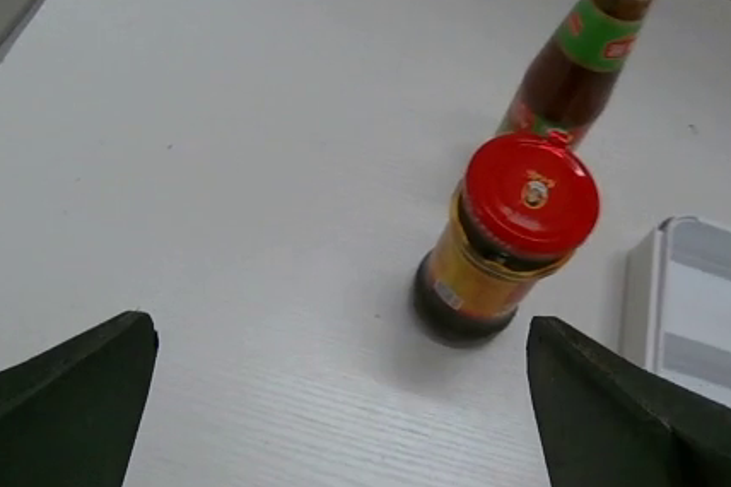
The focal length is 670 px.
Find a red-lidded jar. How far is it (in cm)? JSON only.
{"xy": [523, 205], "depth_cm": 30.7}
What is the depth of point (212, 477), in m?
0.363
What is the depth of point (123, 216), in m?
0.428
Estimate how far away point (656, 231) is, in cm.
42.6
